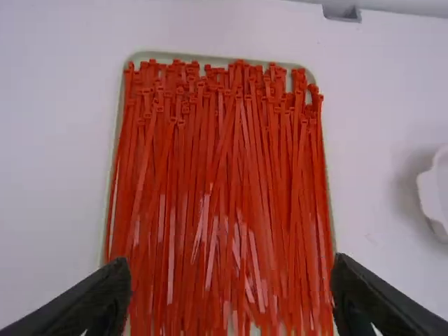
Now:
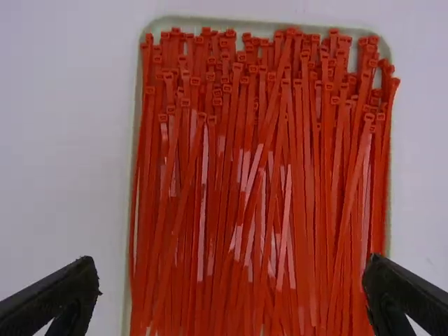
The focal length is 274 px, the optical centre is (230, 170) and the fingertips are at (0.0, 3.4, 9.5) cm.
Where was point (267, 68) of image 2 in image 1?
[223, 87]
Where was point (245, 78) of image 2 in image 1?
[207, 93]
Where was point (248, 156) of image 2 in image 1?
[211, 150]
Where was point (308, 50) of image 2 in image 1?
[254, 75]
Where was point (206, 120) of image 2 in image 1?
[176, 123]
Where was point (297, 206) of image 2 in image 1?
[254, 188]
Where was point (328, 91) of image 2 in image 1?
[271, 103]
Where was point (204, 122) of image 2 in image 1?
[174, 124]
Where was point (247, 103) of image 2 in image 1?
[209, 111]
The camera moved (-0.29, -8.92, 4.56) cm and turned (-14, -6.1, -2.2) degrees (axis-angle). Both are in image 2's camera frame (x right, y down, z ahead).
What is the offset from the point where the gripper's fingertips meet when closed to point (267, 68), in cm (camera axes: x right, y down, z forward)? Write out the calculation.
Same point in image 1: (223, 87)
Lens distortion: small
With the camera's turn undone = (223, 87) rotated by (14, 6.1, 2.2) degrees = (258, 6)
Parallax in y = 6 - 68 = -62 px
Pixels from centre = 6 - 170 = -164 px
Depth = (focal length * move down - pixels from centre * move ahead) / parallax = (274 * (-8.92) - (-164) * 4.56) / (-62) = (-2444.08 - (-747.84)) / (-62) = -1696.24 / (-62) = 27.4 cm
Right of the camera = (x - centre x) * depth / focal length = (267 - 230) * 27.4 / 274 = 3.7 cm
Down from the camera = (y - centre y) * depth / focal length = (68 - 170) * 27.4 / 274 = -10.2 cm
Offset = (right, down, depth) - fingertips = (3.7, -10.2, 27.4) - (0.0, 3.4, 9.5) = (3.7, -13.6, 17.9) cm
If I closed now, would that point be between the fingertips? no
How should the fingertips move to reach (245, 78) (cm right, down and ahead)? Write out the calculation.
Same point in image 1: (207, 93)
Lens distortion: small
With the camera's turn undone = (207, 93) rotated by (14, 6.1, 2.2) degrees = (240, 14)
Parallax in y = 14 - 78 = -64 px
Pixels from centre = 14 - 170 = -156 px
Depth = (focal length * move down - pixels from centre * move ahead) / parallax = (274 * (-8.92) - (-156) * 4.56) / (-64) = (-2444.08 - (-711.36)) / (-64) = -1732.72 / (-64) = 27.1 cm
Right of the camera = (x - centre x) * depth / focal length = (245 - 230) * 27.1 / 274 = 1.5 cm
Down from the camera = (y - centre y) * depth / focal length = (78 - 170) * 27.1 / 274 = -9.1 cm
Offset = (right, down, depth) - fingertips = (1.5, -9.1, 27.1) - (0.0, 3.4, 9.5) = (1.5, -12.5, 17.6) cm
If I closed now, would that point be between the fingertips? no
